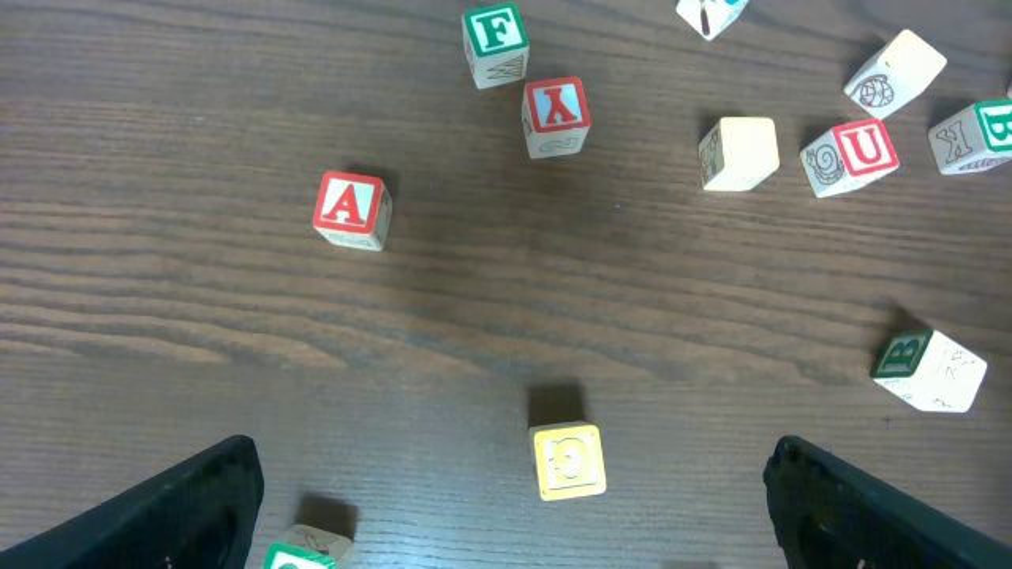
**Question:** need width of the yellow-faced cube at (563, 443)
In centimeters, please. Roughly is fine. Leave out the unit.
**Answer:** 3

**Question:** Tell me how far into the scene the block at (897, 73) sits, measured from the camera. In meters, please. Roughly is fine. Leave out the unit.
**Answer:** 0.28

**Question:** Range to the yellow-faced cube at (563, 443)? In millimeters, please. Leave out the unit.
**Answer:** 233

